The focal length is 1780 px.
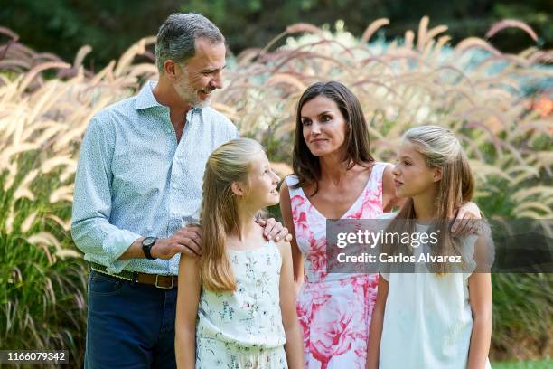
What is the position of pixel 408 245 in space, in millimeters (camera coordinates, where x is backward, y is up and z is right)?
(-7594, -260, 564)

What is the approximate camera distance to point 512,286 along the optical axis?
13.4m

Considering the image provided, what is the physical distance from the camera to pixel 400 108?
1380cm

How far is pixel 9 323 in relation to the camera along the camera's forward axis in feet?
34.8

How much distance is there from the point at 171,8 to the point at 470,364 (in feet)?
100

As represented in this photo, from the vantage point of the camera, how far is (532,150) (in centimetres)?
1573

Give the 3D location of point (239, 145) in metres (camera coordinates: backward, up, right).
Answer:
(-7.29, 0.16, -0.15)

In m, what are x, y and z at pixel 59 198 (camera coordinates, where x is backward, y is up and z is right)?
(-10.83, -0.09, -1.32)

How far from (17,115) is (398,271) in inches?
168

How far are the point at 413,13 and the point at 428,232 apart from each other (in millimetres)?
36489

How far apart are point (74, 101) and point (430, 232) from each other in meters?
6.37

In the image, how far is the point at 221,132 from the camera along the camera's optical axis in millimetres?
7906

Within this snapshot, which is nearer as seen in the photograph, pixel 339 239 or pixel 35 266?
pixel 339 239

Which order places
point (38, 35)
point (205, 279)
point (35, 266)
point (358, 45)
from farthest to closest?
point (38, 35) > point (358, 45) > point (35, 266) > point (205, 279)

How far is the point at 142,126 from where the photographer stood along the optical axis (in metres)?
7.45

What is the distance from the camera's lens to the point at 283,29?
39.7 m

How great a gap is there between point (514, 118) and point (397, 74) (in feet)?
4.74

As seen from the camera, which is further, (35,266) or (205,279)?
(35,266)

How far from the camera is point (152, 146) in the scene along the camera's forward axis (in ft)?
24.3

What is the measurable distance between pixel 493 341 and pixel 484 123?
2.11 m

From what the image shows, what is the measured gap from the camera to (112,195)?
7344 mm

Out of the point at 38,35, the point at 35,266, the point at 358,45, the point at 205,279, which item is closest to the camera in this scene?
the point at 205,279
